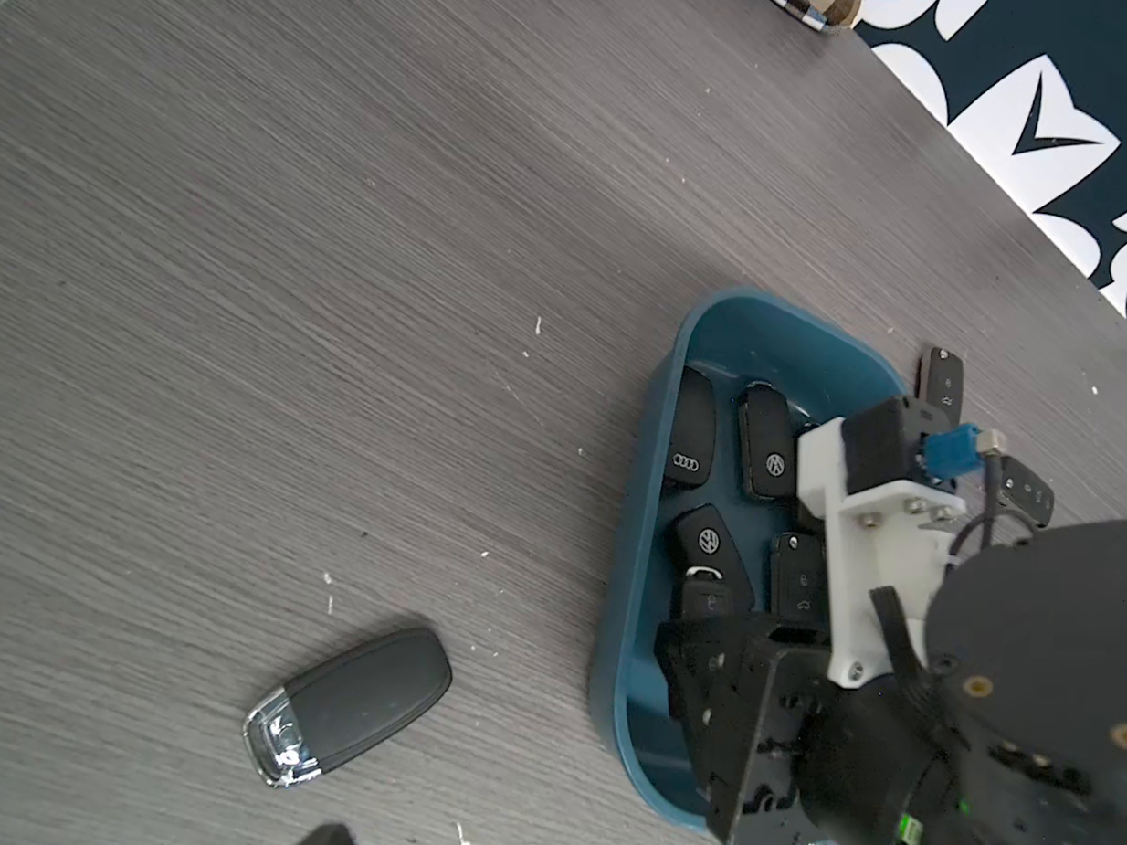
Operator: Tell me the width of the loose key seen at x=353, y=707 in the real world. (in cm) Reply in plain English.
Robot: The loose key seen at x=353, y=707 is approximately 3.9 centimetres in width.
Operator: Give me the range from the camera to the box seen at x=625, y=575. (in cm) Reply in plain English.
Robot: The camera sees the box seen at x=625, y=575 at a depth of 27.7 centimetres.
